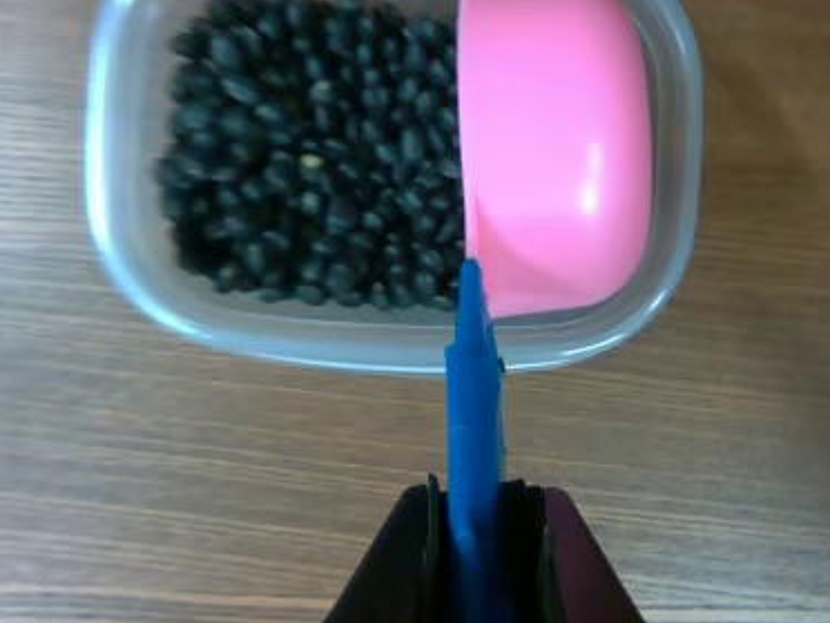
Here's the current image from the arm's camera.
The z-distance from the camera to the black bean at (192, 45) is 7.7 inches.
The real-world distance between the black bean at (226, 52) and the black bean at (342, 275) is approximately 2.7 inches.
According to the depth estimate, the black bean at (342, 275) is 8.3 inches from the camera.
